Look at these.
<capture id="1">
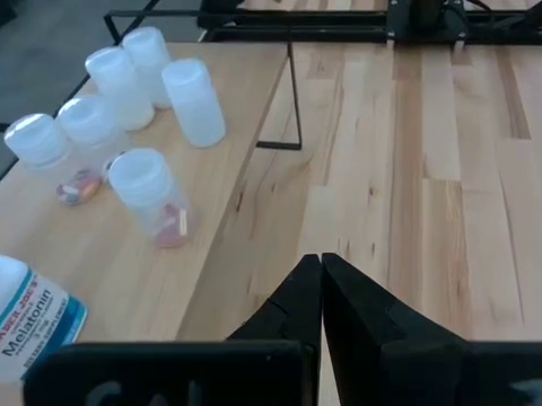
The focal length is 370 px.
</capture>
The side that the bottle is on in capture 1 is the left.
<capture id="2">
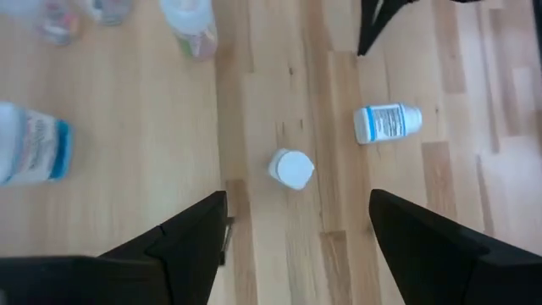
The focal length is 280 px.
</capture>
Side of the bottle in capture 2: right.
